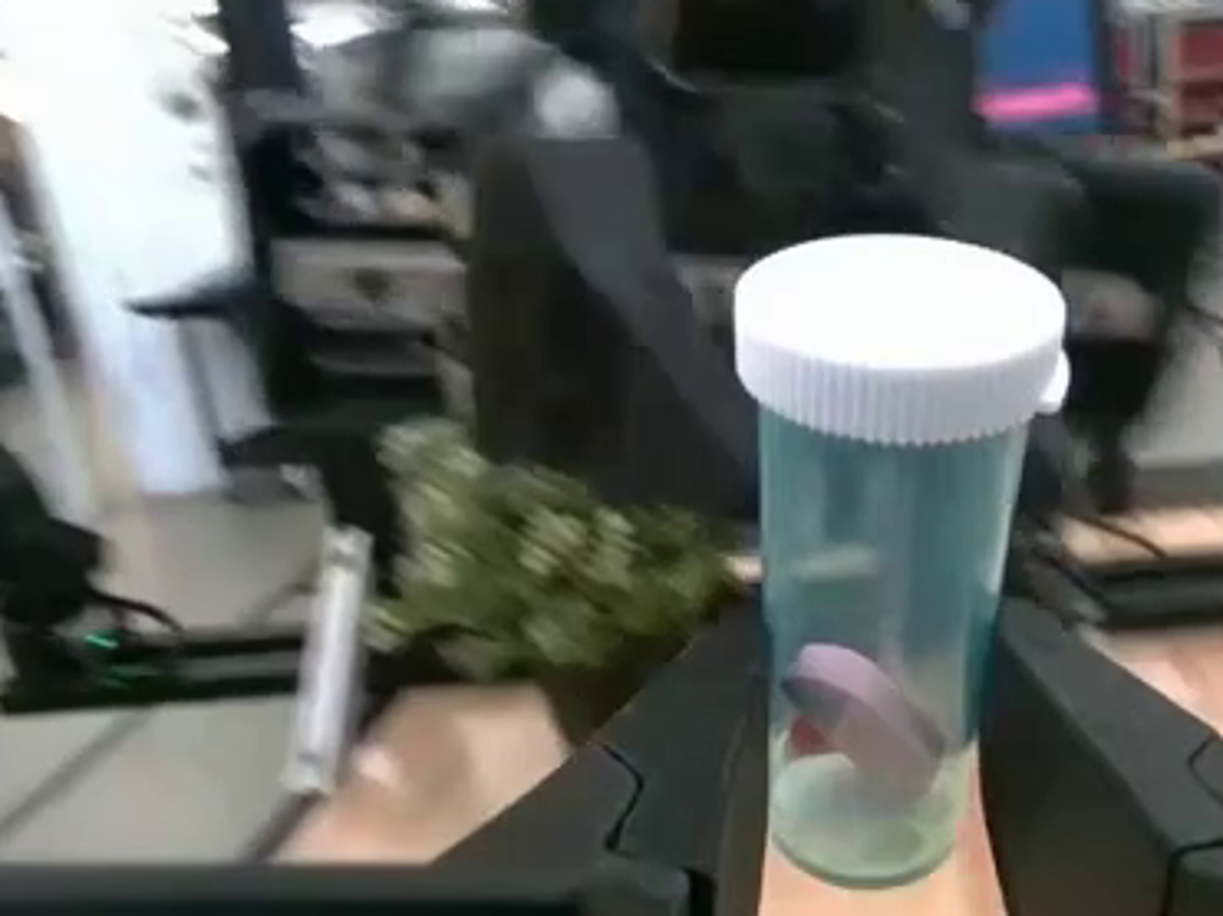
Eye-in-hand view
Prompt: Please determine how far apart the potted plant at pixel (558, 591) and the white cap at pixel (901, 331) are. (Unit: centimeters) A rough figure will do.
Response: My estimate is 41cm.

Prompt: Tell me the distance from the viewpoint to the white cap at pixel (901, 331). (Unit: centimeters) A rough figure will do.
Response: Roughly 8cm.

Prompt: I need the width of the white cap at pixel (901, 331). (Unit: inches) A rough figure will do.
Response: Looks like 1in.

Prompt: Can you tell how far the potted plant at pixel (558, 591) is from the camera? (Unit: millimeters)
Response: 472mm or so.

